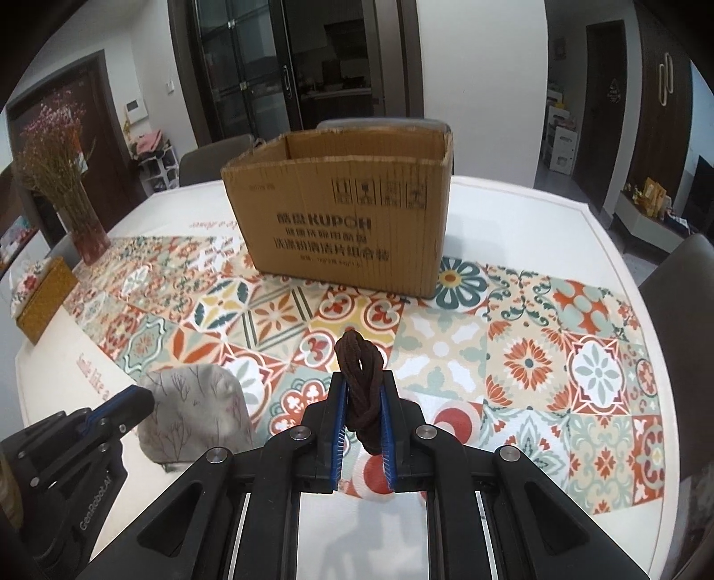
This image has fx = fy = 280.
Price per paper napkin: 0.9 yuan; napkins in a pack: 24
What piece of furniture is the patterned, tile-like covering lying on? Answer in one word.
Table

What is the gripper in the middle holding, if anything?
It is holding a dark brown, twisted bundle of soft-looking material.

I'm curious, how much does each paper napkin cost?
0.9 yuan

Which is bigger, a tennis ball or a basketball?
A basketball is bigger than a tennis ball.

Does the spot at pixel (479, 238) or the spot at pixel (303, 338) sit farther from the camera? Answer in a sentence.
Between the spot at pixel (303, 338) and the spot at pixel (479, 238), the one that lies farther from the camera is the spot at pixel (479, 238).

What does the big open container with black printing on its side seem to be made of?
Brown corrugated cardboard

